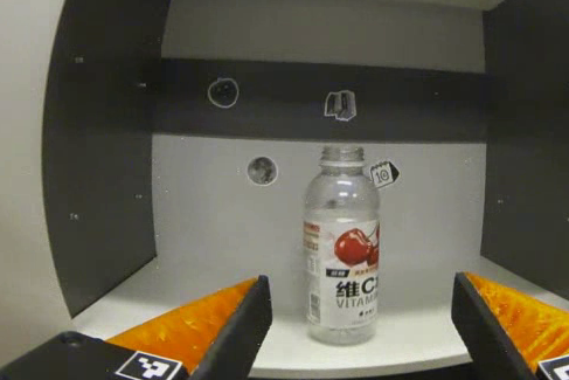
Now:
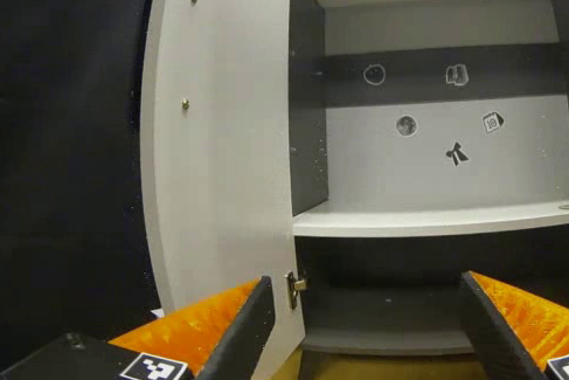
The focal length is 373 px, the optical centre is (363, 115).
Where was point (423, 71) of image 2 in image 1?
[294, 96]
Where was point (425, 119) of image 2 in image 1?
[289, 164]
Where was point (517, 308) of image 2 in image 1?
on the gripper
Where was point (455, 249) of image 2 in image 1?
hidden
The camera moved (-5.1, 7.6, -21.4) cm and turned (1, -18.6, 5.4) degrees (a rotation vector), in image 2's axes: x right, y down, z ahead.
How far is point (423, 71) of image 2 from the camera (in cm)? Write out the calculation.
Match in image 1: (294, 96)
Lens distortion: too large to triangulate
Estimated depth ~ 71.1 cm
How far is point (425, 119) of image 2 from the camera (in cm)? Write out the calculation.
Match in image 1: (289, 164)
Lens distortion: too large to triangulate
Estimated depth ~ 70.3 cm
